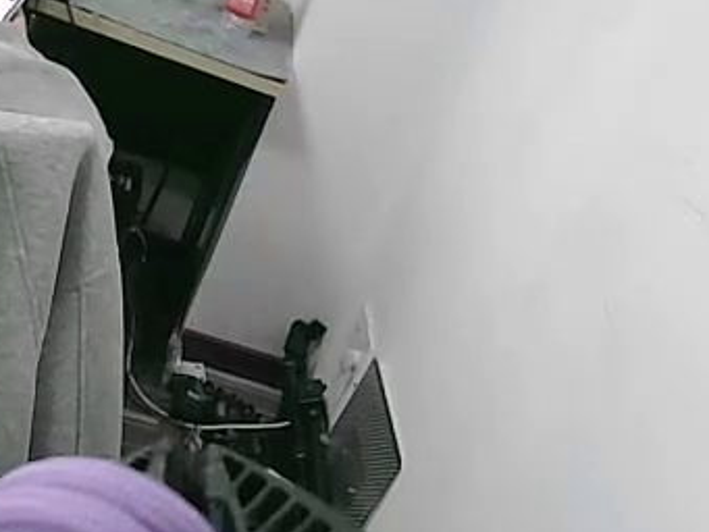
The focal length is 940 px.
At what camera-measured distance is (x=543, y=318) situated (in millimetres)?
1098

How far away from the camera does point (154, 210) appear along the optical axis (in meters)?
1.903

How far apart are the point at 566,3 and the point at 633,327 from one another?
0.574 meters

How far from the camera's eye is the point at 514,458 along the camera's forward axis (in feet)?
3.458

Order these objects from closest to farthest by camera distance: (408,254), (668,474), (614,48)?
(668,474), (614,48), (408,254)

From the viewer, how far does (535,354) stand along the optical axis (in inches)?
42.99

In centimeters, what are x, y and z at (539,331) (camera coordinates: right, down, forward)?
(20.9, 7.5, 109.9)

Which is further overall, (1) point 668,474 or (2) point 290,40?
(2) point 290,40

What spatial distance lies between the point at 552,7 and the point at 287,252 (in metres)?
0.799

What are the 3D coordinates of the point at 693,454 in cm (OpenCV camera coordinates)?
(27.2, 15.3, 79.3)

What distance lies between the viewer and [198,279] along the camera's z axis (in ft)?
6.196

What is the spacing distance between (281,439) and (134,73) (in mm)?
741

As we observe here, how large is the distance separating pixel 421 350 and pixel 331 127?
0.618 meters

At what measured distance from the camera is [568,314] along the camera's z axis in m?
1.053

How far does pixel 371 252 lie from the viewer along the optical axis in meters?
1.801

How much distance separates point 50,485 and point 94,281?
1.912 ft

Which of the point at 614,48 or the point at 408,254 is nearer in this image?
the point at 614,48

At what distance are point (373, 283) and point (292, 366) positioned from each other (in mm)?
273

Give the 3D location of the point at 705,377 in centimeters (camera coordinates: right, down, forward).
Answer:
(28.8, 9.2, 81.2)

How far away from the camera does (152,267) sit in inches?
75.85

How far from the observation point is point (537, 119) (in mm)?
1297

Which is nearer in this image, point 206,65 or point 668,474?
point 668,474

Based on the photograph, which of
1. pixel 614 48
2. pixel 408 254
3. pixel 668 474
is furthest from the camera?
pixel 408 254
